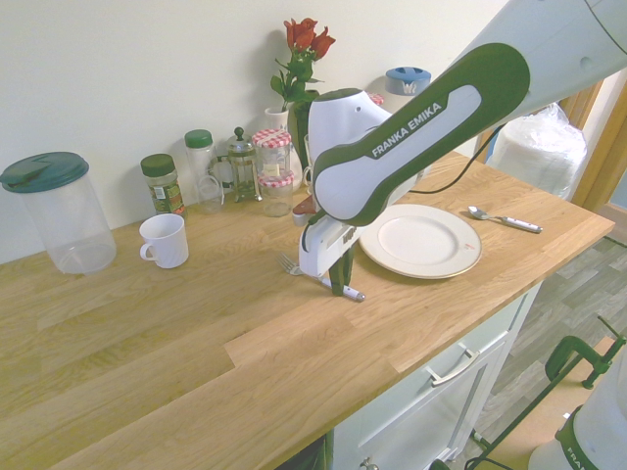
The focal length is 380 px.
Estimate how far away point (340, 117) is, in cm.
49.8
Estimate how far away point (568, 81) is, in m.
0.313
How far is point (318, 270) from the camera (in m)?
0.579
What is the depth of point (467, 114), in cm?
33.1
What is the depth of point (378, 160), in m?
0.391
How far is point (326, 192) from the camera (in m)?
0.437
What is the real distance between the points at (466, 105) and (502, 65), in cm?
3.8
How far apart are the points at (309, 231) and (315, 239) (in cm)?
1.5
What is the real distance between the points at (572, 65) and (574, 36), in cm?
2.1
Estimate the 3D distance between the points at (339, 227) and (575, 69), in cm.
35.8
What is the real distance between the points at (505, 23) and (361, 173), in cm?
17.7
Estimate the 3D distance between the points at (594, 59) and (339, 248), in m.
0.396
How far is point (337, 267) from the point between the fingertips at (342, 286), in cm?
6.3
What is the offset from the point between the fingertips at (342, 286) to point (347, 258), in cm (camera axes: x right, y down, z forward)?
0.5, -5.5, -4.2
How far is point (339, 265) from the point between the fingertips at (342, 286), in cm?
7.0
